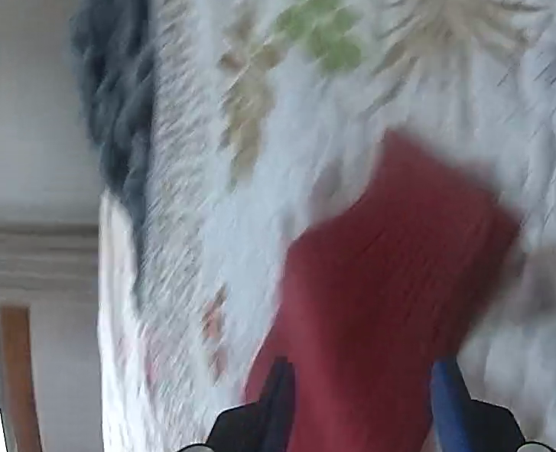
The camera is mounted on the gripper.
Query: Estimate depth: the sleeve at pixel 385,293. [millimetres]
Result: 140
Query: Tell me the distance from the viewpoint to the surface at 24,167. [millimetres]
Result: 1643
Query: What's the camera's distance to the surface at 302,221? [millimetres]
Result: 200
